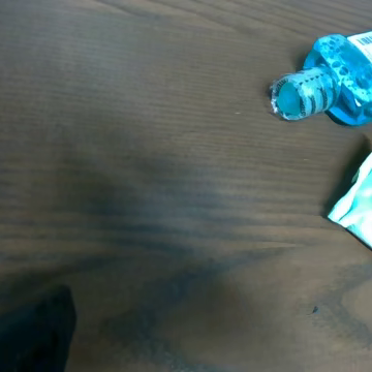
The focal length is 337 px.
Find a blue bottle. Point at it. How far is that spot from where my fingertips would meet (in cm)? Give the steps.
Where the fingertips would meet: pixel (227, 305), depth ≈ 9.5 cm
Blue bottle: pixel (365, 76), depth ≈ 24.3 cm
Ahead = object depth − fingertip depth = 24.3 − 9.5 = 14.8 cm
Right of the fingertips ≈ 9.9 cm
Down from the fingertips ≈ -11.5 cm
Total distance = √(ahead² + right² + down²) = √(14.8² + 9.9² + (-11.5)²) = 21.2 cm
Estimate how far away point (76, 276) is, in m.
0.160
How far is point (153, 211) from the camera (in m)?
0.186
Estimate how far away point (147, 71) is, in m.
0.226
